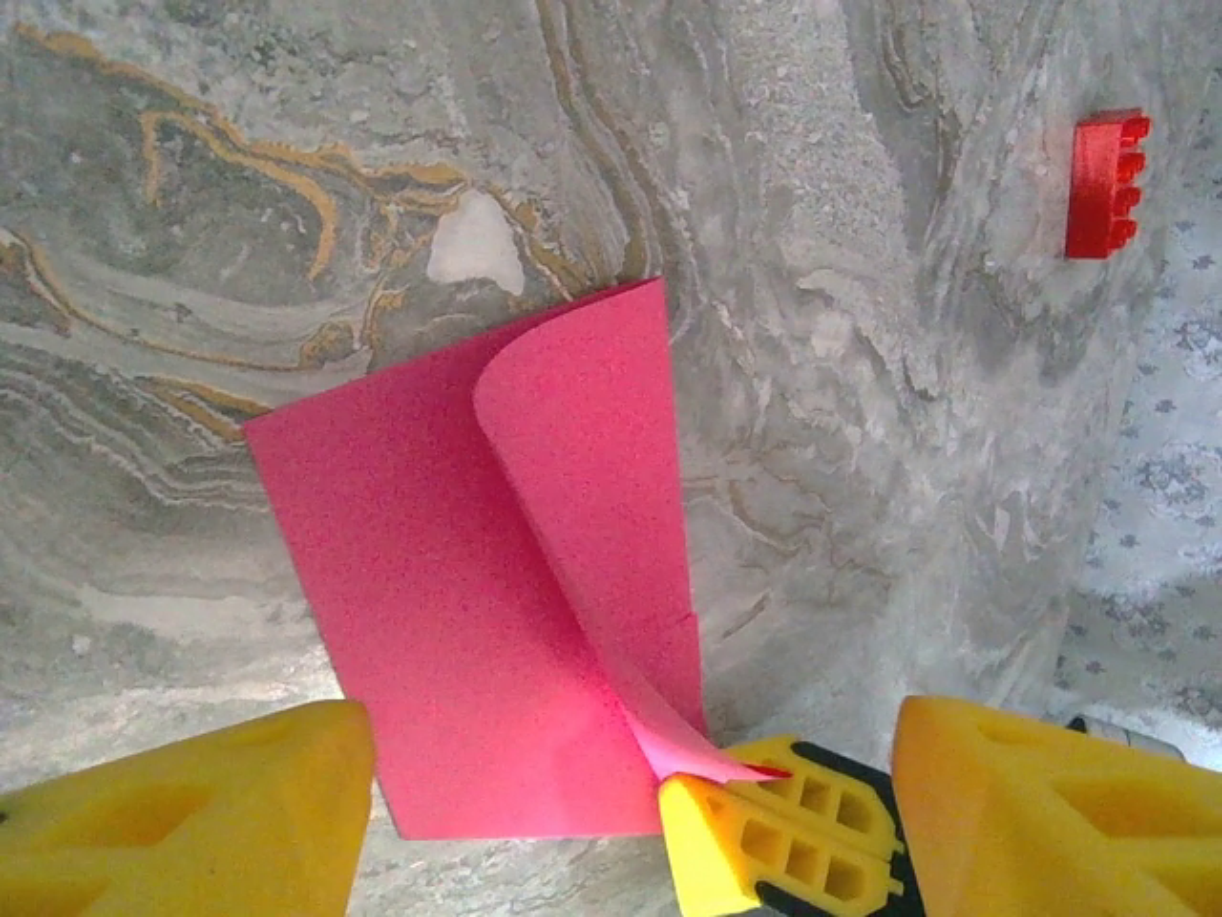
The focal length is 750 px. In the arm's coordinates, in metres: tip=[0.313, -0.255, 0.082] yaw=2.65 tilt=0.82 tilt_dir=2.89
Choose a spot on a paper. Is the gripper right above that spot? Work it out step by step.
Paper: at (478, 505)
Spot straight below the gripper: (368, 582)
Error right in the picture ~ 0.025 m
Error up in the picture ~ 0.009 m
Picture right, in the arm's axes = (cos(yaw), sin(yaw)) = (cos(2.65), sin(2.65)) = (-0.882, 0.472)
Picture up, in the arm's axes = (-sin(yaw), cos(yaw)) = (-0.472, -0.882)
Move = error right * picture right + error up * picture up = 0.025 * (-0.882, 0.472) + 0.009 * (-0.472, -0.882) = (-0.026, 0.004) m
Goal = tip + move = (0.313, -0.255) + (-0.026, 0.004) = (0.287, -0.251) m
Distance to move = sqrt((-0.026)**2 + 0.004**2) = 0.026 m
Lined up (within 0.02 m)? 0.026 >= 0.02, so no
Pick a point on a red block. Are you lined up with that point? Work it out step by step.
Red block: at (1110, 157)
Spot straight below the gripper: (368, 582)
Error right in the picture ~ 0.368 m
Error up in the picture ~ 0.099 m
Picture right, in the arm's axes = (cos(yaw), sin(yaw)) = (cos(2.65), sin(2.65)) = (-0.882, 0.472)
Picture up, in the arm's axes = (-sin(yaw), cos(yaw)) = (-0.472, -0.882)
Move = error right * picture right + error up * picture up = 0.368 * (-0.882, 0.472) + 0.099 * (-0.472, -0.882) = (-0.371, 0.086) m
Goal = tip + move = (0.313, -0.255) + (-0.371, 0.086) = (-0.058, -0.169) m
Distance to move = sqrt((-0.371)**2 + 0.086**2) = 0.381 m
Lined up (within 0.02 m)? 0.381 >= 0.02, so no
